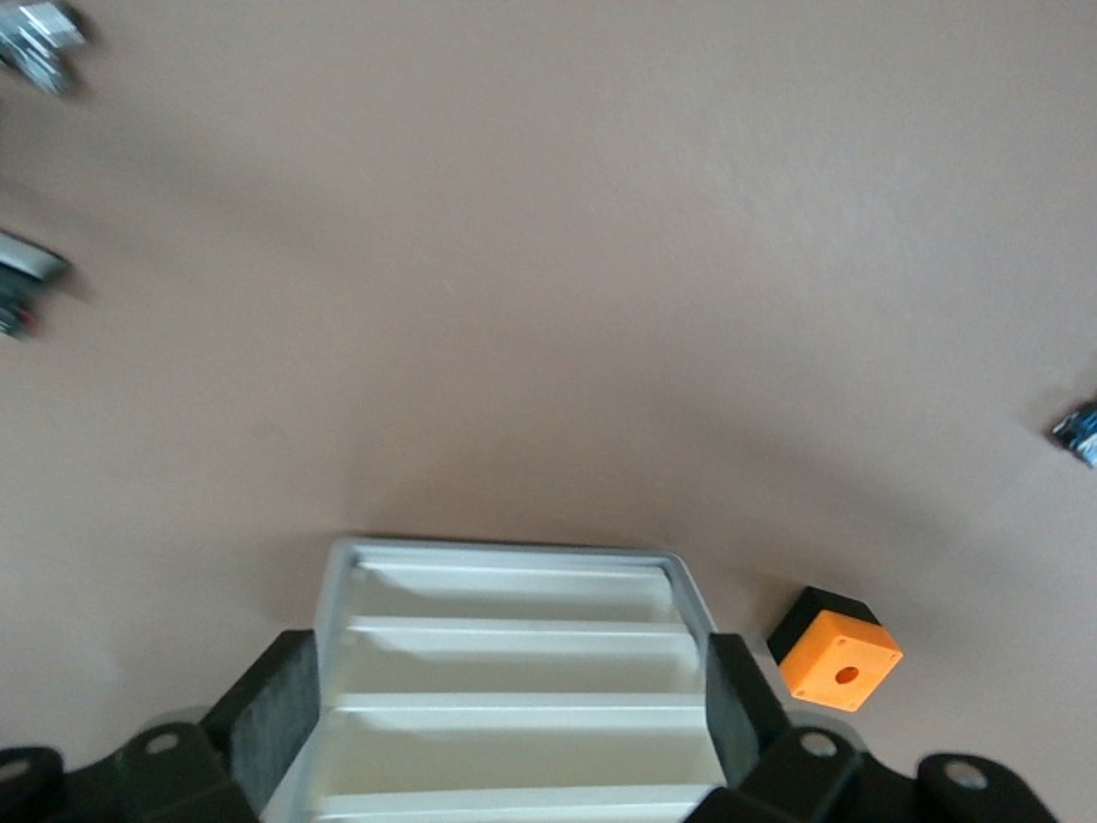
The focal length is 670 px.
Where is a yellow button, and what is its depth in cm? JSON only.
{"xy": [844, 655], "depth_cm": 56.4}
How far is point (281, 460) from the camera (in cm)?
49.6
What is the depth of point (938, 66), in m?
0.414
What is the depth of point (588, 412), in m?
0.502
